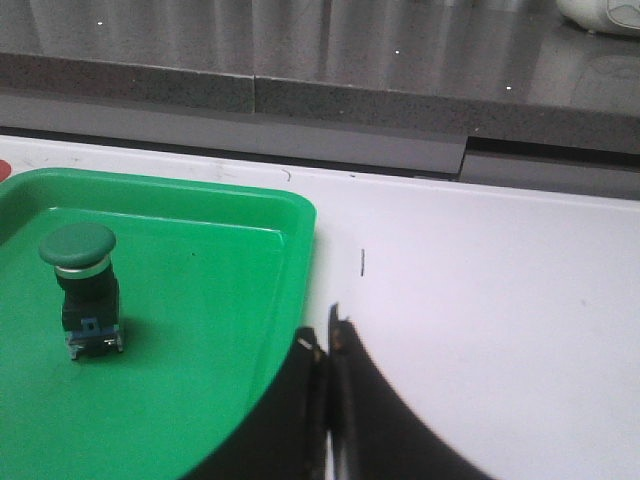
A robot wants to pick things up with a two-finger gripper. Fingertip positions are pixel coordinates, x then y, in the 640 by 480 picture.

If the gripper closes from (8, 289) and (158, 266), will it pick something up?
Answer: Yes

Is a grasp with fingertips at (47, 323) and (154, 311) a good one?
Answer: No

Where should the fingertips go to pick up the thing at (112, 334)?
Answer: [[26, 297], [141, 271]]

